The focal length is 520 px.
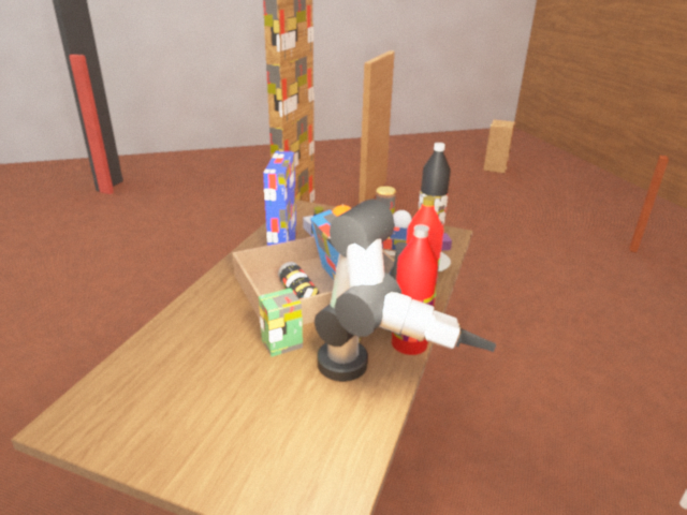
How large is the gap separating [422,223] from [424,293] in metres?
0.19

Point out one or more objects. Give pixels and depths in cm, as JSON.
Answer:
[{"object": "bottle", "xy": [415, 283], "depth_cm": 112.7}, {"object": "box", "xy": [280, 199], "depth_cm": 147.9}, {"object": "jar", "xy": [296, 280], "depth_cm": 136.9}]

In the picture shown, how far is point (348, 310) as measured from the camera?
92.7cm

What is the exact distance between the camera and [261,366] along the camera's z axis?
1.18m

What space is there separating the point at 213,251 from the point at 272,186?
152.1cm

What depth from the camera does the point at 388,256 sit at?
1478 mm

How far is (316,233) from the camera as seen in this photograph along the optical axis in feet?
4.82

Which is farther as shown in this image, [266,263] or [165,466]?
[266,263]

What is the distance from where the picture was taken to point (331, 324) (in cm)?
108.3

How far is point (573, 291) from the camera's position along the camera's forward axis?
2.61m

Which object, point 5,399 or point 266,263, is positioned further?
point 5,399

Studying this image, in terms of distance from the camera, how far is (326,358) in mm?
1155

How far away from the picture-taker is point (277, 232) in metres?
1.53

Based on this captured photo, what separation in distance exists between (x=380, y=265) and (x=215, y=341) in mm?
515

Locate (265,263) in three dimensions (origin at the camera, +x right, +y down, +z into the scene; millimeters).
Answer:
(-228, 17, 1536)

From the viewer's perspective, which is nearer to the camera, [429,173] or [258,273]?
[258,273]

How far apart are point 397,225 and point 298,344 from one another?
2.220ft

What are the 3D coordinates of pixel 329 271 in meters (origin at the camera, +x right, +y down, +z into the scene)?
(-0.042, 0.042, 1.511)
